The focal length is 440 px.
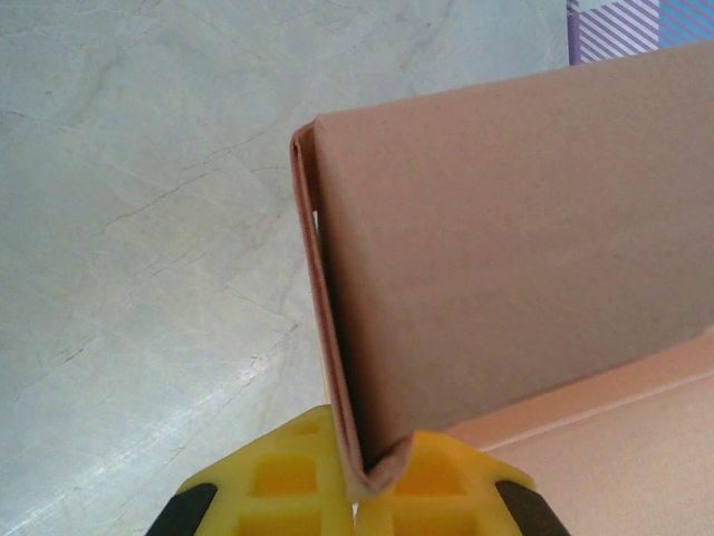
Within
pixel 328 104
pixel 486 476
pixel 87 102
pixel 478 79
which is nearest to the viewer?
pixel 486 476

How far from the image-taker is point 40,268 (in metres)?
0.186

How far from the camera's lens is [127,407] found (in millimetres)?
218

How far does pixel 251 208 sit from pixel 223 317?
65 mm

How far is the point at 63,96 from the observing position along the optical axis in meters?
0.185

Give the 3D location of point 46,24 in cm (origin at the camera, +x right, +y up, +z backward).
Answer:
(-12.5, 10.1, -17.8)

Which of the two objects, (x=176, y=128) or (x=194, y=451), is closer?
(x=176, y=128)

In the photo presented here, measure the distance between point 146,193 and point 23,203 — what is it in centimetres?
5.0

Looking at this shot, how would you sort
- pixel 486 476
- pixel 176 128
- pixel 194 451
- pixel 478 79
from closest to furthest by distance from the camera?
1. pixel 486 476
2. pixel 176 128
3. pixel 194 451
4. pixel 478 79

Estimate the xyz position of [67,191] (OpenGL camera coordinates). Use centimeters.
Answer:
(-12.4, 3.4, -19.0)

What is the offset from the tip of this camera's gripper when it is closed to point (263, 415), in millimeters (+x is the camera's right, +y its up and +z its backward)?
(-56, -57, -183)

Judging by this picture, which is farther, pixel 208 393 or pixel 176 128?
pixel 208 393

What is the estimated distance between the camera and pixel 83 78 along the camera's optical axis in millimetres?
189

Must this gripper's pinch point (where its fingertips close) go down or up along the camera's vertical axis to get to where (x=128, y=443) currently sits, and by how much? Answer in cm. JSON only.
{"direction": "down", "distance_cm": 5.3}

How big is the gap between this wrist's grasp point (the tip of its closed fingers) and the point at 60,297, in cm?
16.5

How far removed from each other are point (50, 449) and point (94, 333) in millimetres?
54

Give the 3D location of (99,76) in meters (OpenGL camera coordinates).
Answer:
(-0.112, 0.086, -0.193)

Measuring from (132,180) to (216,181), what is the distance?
0.143ft

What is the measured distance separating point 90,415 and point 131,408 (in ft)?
0.060

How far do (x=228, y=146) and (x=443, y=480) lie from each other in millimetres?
214

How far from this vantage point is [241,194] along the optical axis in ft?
0.814

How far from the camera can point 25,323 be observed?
185 millimetres

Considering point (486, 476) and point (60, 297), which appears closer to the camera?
point (486, 476)

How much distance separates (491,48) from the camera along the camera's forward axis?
16.12 inches

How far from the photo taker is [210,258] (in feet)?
0.785

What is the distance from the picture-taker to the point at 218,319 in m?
0.247

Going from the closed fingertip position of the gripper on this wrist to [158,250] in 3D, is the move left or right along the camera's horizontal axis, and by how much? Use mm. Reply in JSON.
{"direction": "left", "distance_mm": 97}
